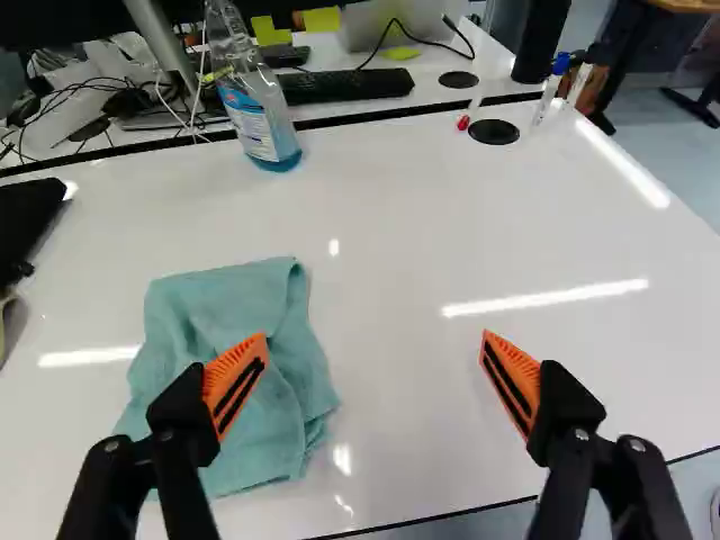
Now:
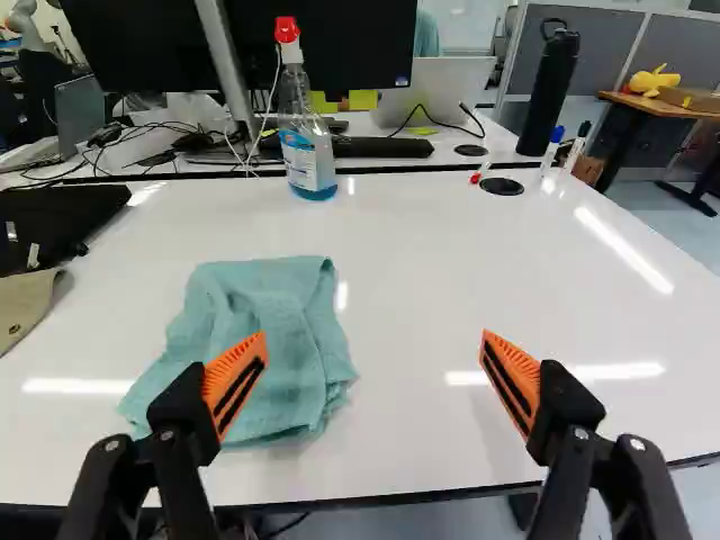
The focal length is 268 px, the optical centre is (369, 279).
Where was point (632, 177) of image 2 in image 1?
[638, 84]
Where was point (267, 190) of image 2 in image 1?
[219, 161]
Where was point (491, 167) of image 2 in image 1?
[482, 103]
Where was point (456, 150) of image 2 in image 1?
[441, 80]
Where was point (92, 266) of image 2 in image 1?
[42, 290]
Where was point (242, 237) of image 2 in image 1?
[199, 233]
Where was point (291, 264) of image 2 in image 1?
[256, 272]
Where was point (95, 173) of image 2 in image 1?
[22, 161]
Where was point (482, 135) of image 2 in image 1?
[471, 56]
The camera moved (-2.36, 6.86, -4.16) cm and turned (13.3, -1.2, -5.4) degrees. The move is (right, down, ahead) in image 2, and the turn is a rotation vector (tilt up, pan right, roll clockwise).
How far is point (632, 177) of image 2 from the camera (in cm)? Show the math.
Match in image 1: (638, 84)
Lens distortion: too large to triangulate
Depth by eye: about 257.5 cm
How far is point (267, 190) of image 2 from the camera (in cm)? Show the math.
Match in image 1: (219, 161)
Lens distortion: small
Corrected for the turn = (219, 161) rotated by (-13.3, 1.2, 5.4) degrees = (245, 218)
Parallax in y = 218 - 190 = 28 px
Pixels from centre = 218 - 279 = -61 px
Depth = (focal length * move down - pixels from centre * move ahead) / parallax = (268 * 6.86 - (-61) * (-4.16)) / 28 = (1838.48 - 253.76) / 28 = 1584.72 / 28 = 56.6 cm
